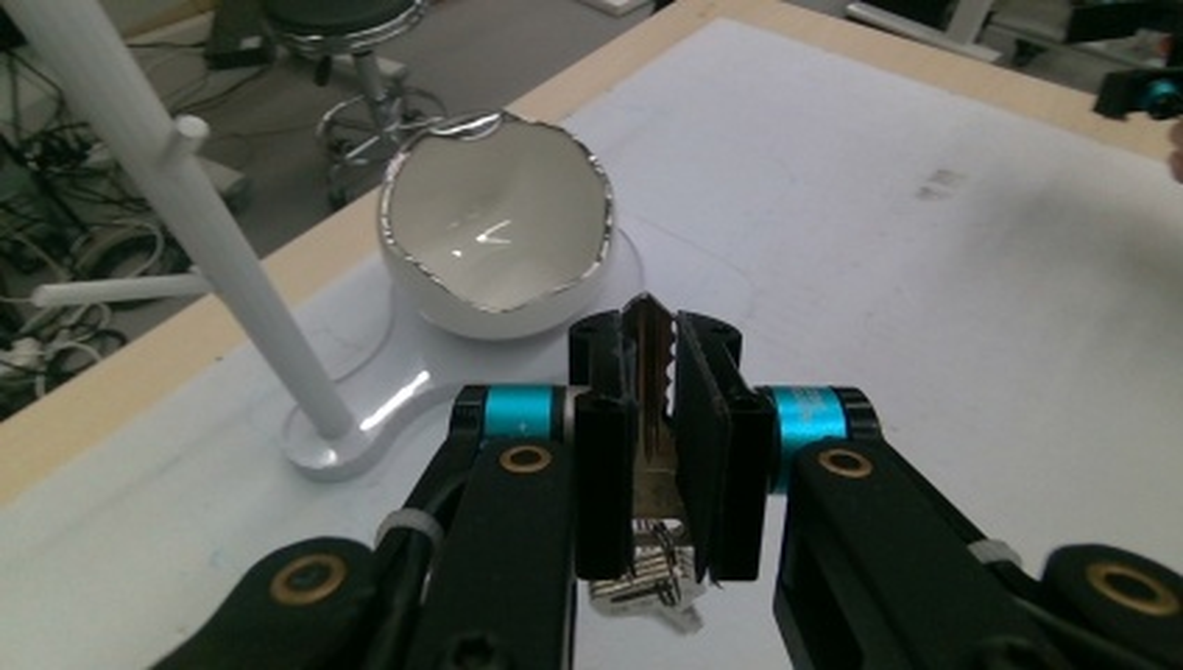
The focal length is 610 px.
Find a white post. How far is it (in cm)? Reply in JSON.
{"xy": [146, 157], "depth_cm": 18.9}
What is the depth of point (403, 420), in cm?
34.8
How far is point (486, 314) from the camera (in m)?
0.31
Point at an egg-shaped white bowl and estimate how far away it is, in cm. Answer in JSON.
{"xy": [495, 202], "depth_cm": 39.1}
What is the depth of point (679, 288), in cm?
41.3
